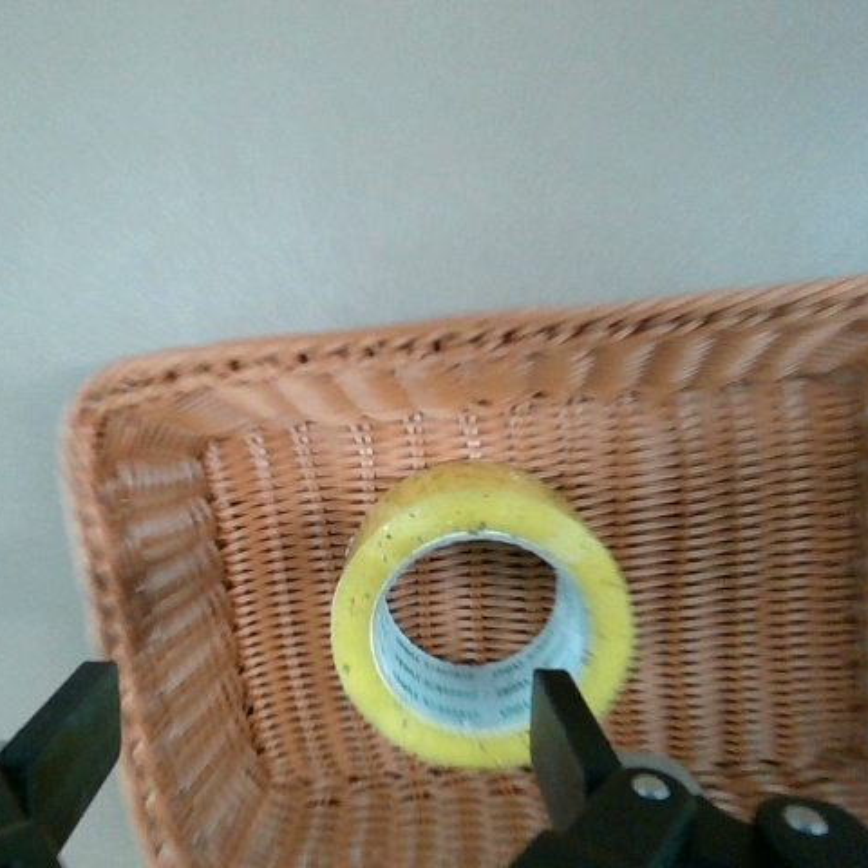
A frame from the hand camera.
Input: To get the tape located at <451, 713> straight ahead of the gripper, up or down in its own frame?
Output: down
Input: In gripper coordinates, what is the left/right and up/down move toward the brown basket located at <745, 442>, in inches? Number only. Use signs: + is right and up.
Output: [6.6, 2.0]
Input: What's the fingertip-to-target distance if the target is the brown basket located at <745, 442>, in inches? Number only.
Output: 8.7
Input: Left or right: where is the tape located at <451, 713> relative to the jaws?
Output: right
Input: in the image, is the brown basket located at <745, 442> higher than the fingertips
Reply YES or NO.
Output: YES.
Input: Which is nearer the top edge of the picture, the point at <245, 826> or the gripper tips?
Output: The gripper tips.
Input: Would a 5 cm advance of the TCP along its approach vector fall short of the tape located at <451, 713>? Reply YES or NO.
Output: YES.
